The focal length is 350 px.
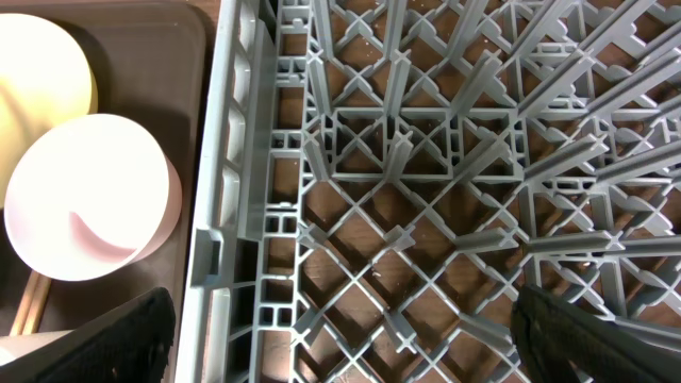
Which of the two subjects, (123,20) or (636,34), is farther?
(123,20)

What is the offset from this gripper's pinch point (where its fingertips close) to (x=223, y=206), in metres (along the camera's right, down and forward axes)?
(-0.069, -0.024, 0.116)

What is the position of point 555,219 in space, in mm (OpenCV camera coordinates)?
(165, 23, 259)

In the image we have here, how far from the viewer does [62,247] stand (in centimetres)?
25.6

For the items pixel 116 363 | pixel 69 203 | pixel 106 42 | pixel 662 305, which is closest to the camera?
pixel 116 363

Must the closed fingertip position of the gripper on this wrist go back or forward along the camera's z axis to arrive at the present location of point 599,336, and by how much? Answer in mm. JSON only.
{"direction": "back", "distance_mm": 29}

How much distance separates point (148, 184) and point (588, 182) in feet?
1.146

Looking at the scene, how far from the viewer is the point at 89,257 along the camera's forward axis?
257 millimetres

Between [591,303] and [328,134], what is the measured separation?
9.03 inches

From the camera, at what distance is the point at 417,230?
272 millimetres

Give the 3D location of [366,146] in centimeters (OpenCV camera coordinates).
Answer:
(2.3, -3.4, 26.8)

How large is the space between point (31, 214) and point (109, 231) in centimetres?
5.1

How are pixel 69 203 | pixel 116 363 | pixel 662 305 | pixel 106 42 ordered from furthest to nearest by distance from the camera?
pixel 106 42
pixel 69 203
pixel 662 305
pixel 116 363

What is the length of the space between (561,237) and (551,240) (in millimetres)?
10

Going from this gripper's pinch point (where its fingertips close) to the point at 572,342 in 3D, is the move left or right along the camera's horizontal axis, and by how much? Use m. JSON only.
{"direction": "right", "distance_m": 0.050}

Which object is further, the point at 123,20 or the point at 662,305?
the point at 123,20

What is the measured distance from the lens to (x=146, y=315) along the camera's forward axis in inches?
3.26

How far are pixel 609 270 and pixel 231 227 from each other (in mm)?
265

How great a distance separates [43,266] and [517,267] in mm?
334

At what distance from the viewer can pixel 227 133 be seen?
19.9 centimetres

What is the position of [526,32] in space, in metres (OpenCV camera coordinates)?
(0.146, -0.121, 0.264)

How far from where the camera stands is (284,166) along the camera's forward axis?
0.946ft

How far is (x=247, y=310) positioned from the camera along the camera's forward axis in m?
0.253

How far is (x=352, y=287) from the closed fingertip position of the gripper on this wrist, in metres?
0.178

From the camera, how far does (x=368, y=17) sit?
0.974 ft

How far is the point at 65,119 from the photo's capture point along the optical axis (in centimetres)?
30.6
